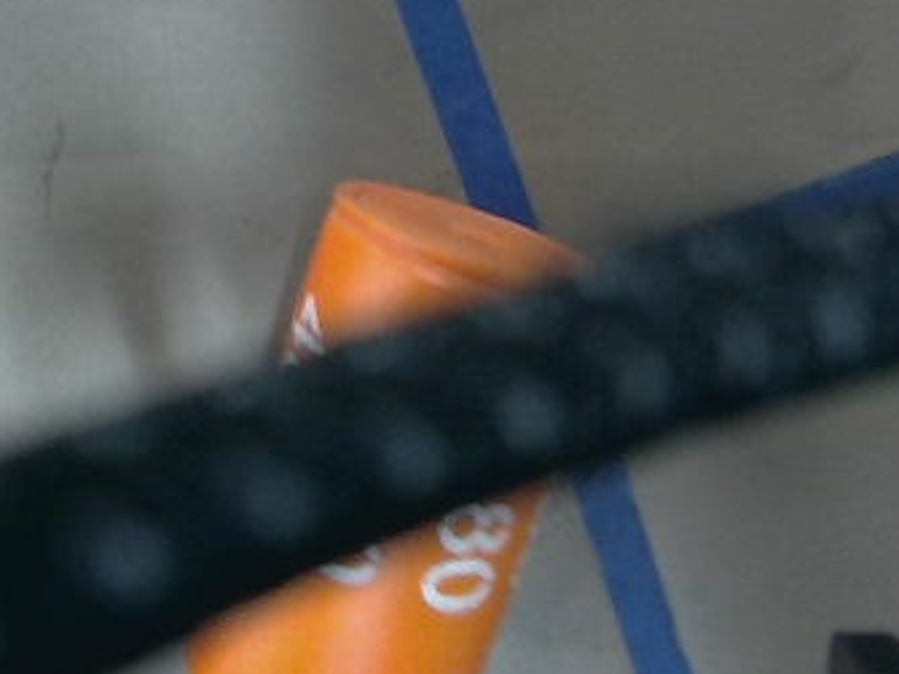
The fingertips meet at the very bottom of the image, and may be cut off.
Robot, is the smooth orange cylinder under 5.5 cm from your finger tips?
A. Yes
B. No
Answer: A.
